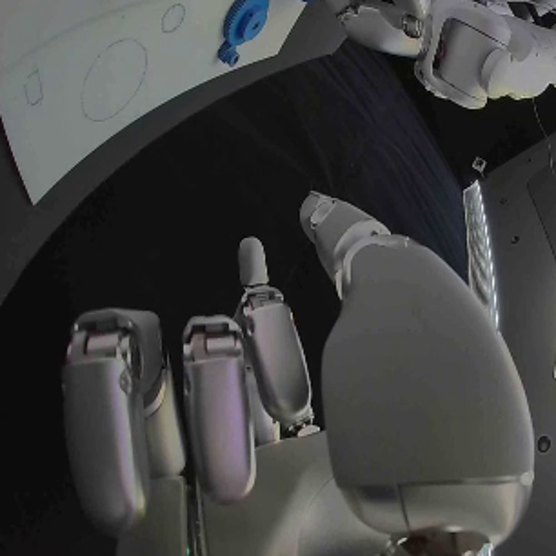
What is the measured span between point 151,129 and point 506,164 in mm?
3329

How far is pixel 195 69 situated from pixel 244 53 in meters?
0.093

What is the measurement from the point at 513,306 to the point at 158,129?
6.964 feet

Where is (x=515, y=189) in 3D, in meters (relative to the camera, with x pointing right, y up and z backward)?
(2.381, 0.784, -1.670)

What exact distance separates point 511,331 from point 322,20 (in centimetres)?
187.2

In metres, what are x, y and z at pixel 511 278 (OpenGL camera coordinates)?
(1.817, 0.019, -1.344)

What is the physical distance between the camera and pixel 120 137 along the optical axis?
0.214m

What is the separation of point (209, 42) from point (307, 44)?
0.343 meters

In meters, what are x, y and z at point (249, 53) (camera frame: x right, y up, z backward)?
(-0.050, 0.256, -0.299)

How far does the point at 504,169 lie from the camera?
1901mm

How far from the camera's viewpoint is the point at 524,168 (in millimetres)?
1668

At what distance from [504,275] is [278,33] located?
2.155 metres

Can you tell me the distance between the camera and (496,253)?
1.570m

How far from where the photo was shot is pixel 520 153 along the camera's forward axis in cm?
179.2

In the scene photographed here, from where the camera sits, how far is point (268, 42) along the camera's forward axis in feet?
1.019

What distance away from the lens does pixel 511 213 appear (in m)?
1.600

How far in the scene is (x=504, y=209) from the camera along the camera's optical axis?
1694mm

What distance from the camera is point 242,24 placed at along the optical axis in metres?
0.212
